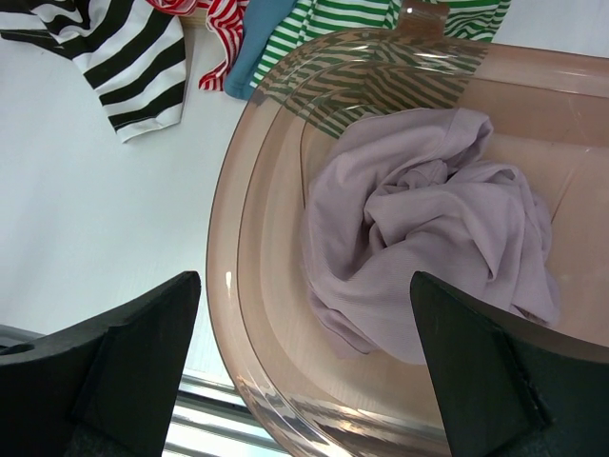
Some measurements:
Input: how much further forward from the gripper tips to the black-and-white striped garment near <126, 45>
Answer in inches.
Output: 14 in from the fingertips.
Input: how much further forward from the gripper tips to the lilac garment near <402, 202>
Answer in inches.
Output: 5 in from the fingertips.
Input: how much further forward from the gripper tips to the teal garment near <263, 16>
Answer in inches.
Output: 12 in from the fingertips.
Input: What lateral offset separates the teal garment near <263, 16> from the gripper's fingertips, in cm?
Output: Something like 4 cm to the left.
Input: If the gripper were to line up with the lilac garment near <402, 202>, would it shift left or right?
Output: Confirmed: right.
